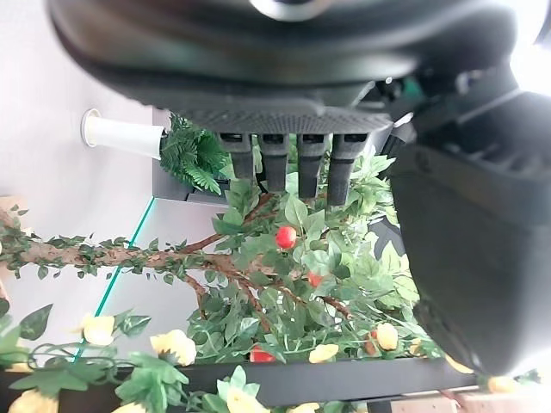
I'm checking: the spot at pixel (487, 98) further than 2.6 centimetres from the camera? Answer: Yes
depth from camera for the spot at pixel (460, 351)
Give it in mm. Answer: 93
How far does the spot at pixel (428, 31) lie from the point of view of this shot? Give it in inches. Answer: 1.8
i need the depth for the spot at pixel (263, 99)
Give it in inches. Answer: 2.4
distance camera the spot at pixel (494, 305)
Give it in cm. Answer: 7.6
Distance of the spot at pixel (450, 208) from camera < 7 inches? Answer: Yes
